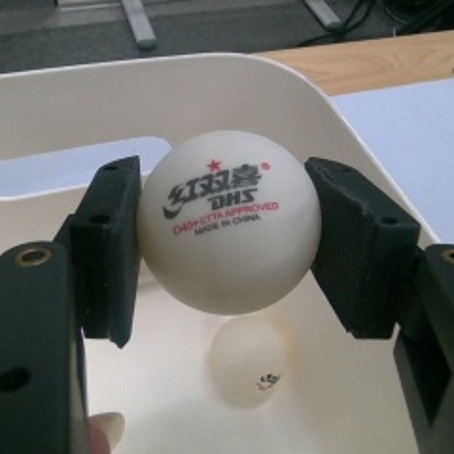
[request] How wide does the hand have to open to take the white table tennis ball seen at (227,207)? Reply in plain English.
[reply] 44 millimetres wide.
